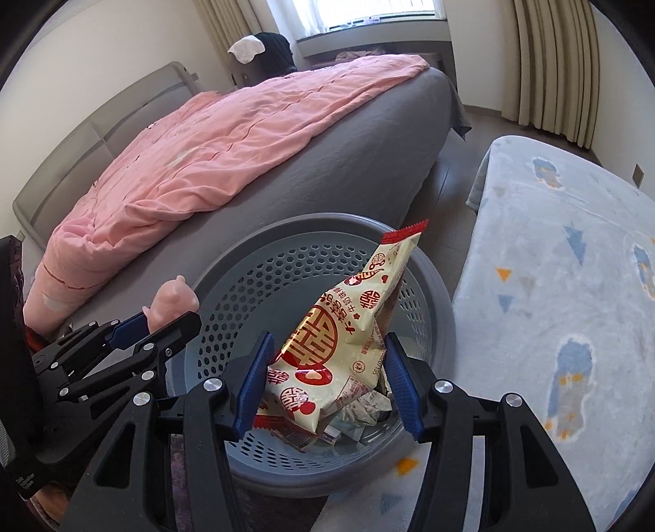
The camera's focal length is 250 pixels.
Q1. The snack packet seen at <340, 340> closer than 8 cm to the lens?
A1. no

